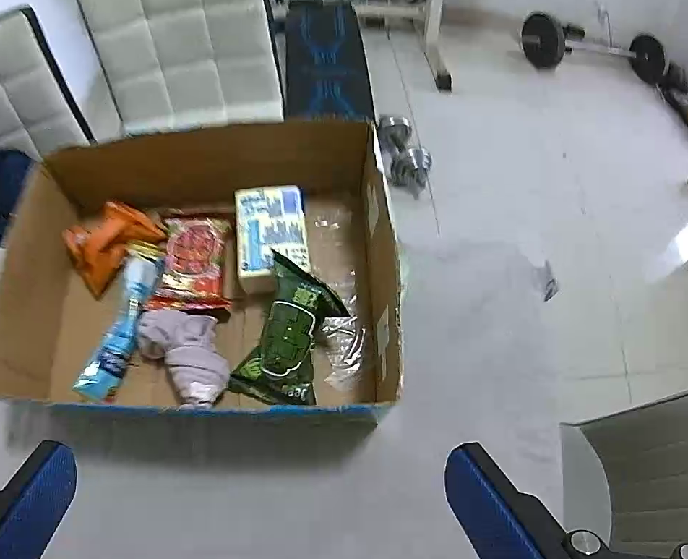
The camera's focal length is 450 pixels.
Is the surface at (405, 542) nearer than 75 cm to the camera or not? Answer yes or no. yes
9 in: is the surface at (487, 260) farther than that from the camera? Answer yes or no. yes
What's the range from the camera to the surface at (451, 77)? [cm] About 148.6 cm.
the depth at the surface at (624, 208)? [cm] The surface at (624, 208) sits about 124.5 cm away.
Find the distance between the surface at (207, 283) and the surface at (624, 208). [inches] ~54.2 in
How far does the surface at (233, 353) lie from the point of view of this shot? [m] Somewhere near 0.400 m.
